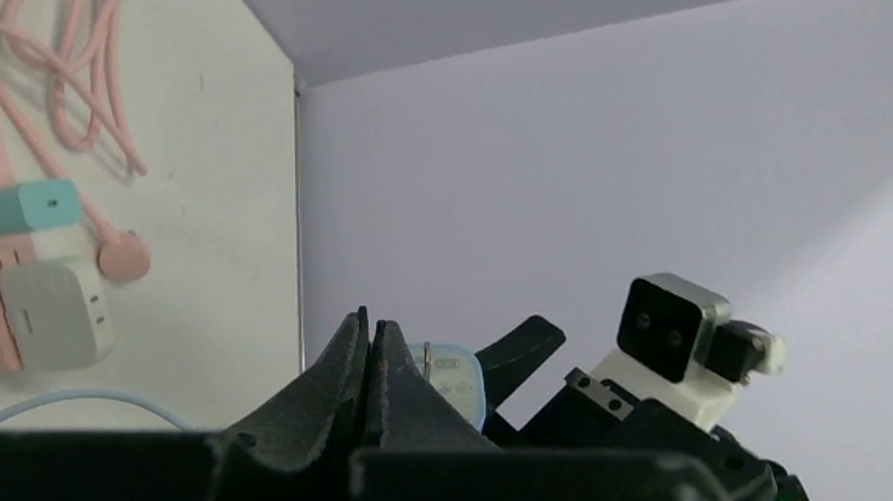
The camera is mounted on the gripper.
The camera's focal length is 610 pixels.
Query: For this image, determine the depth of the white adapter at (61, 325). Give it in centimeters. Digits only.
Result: 34.6
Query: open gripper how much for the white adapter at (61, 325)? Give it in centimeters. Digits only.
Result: 5.9
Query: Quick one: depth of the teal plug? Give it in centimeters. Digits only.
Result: 33.6
